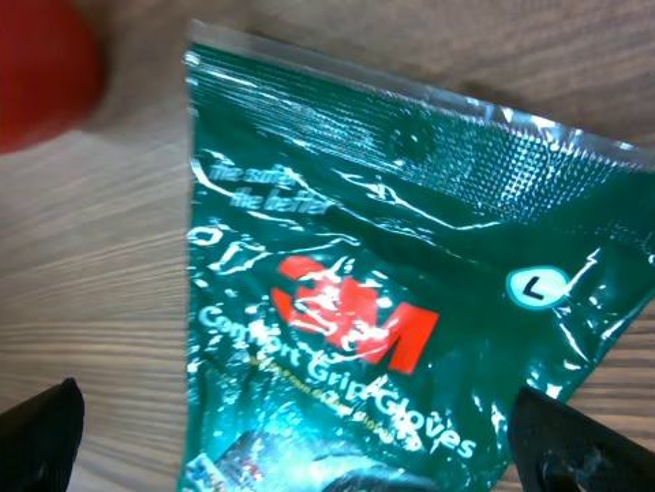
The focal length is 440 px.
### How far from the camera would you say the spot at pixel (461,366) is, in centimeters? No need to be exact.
14 centimeters

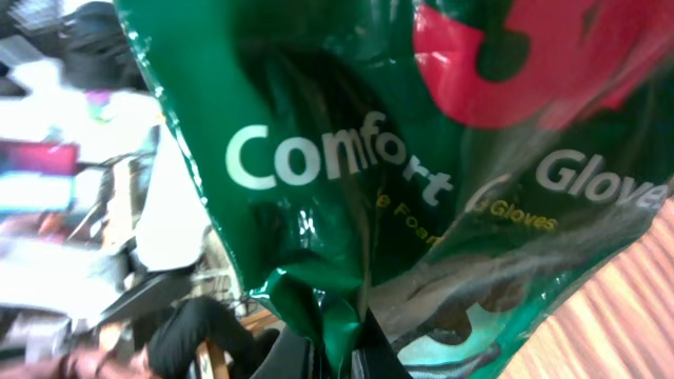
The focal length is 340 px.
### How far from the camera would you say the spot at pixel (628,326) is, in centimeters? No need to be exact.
19 centimeters

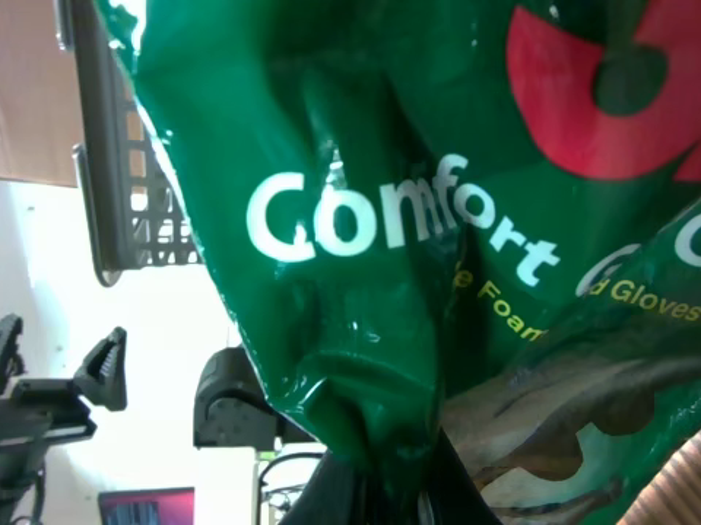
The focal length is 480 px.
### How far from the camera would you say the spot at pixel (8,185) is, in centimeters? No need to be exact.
243 centimeters

